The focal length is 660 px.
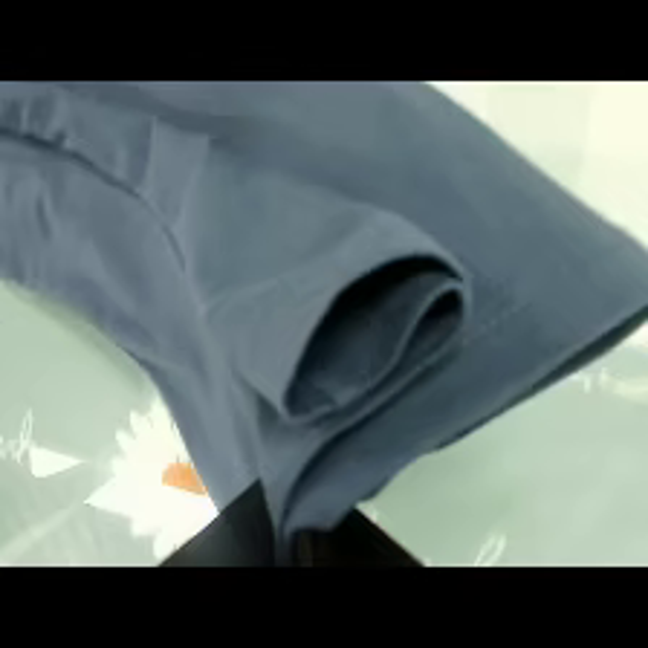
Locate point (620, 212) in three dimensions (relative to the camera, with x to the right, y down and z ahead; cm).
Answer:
(14.0, -6.1, 27.4)

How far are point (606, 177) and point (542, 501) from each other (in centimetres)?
15.3

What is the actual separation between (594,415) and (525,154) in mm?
120

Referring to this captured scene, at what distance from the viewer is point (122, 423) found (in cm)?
44.3

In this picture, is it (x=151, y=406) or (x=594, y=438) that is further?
(x=151, y=406)

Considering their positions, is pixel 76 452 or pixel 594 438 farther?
pixel 76 452

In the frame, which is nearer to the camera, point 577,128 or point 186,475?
point 577,128

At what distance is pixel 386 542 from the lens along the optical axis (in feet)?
0.466

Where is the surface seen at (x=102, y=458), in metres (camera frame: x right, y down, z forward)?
(-0.124, 0.068, 0.460)

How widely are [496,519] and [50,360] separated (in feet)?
1.000

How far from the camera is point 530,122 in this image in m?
0.279

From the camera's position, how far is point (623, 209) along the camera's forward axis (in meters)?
0.274

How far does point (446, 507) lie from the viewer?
0.349 meters

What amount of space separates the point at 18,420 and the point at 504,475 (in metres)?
0.339

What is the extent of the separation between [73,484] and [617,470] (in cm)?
35.1

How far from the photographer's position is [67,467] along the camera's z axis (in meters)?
0.476

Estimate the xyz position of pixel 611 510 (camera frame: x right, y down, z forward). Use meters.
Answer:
(0.153, 0.070, 0.309)

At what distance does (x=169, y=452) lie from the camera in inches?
16.89

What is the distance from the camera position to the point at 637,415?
0.965 ft

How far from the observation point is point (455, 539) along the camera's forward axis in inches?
13.82

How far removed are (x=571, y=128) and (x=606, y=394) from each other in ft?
0.381
